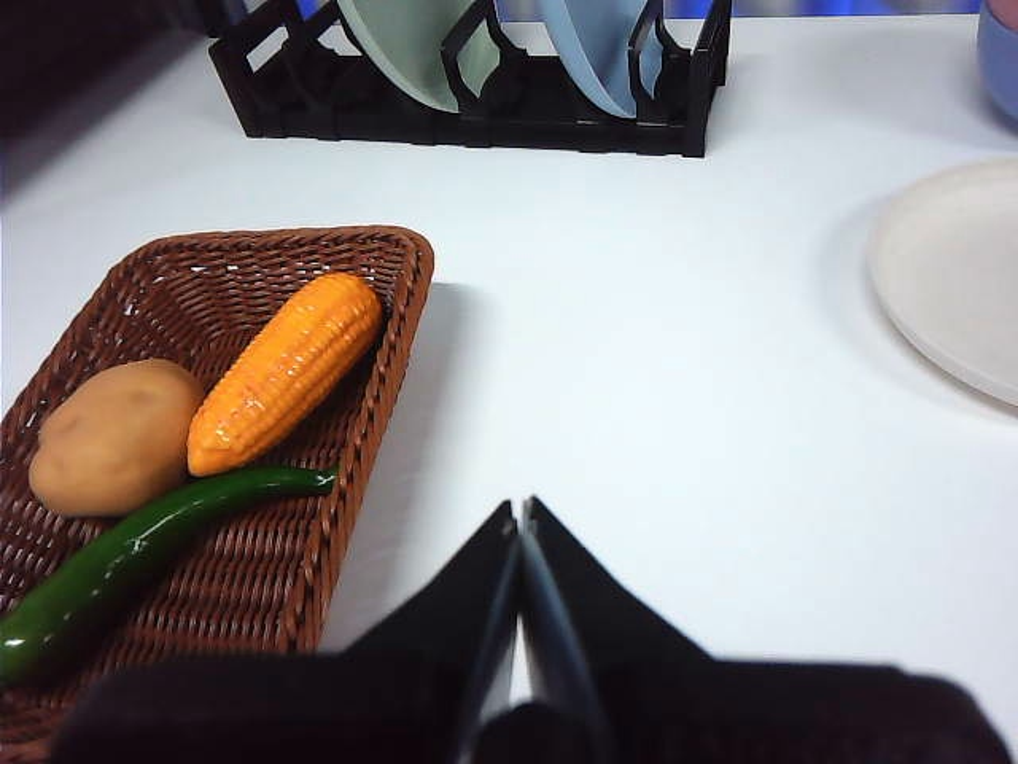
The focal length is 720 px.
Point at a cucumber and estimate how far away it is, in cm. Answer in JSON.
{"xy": [118, 557], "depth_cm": 30.1}
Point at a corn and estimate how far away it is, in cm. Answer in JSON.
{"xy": [287, 370], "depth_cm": 34.1}
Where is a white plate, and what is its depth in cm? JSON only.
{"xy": [956, 269], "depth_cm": 39.5}
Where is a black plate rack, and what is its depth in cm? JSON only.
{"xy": [477, 96], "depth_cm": 56.7}
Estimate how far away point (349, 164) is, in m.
0.571
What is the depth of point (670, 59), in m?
0.553
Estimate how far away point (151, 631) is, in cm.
30.6
